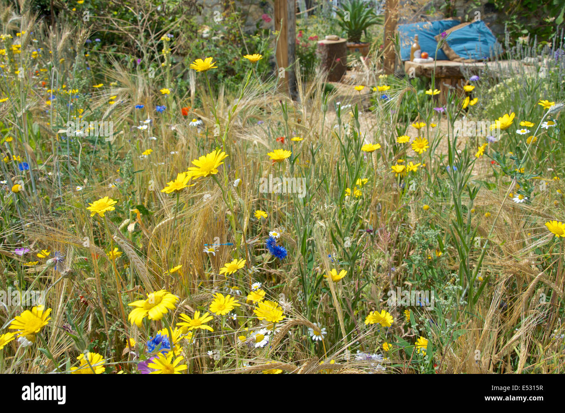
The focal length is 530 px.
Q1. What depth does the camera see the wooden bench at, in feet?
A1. 10.6 ft

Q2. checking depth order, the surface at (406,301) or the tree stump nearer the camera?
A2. the surface at (406,301)

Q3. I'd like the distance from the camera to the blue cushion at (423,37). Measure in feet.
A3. 12.1 ft

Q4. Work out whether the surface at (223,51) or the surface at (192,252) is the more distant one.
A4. the surface at (223,51)

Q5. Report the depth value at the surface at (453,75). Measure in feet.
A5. 10.7 ft

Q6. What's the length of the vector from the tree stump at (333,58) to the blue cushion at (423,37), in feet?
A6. 2.6 ft

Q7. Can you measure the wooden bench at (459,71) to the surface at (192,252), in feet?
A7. 7.9 ft

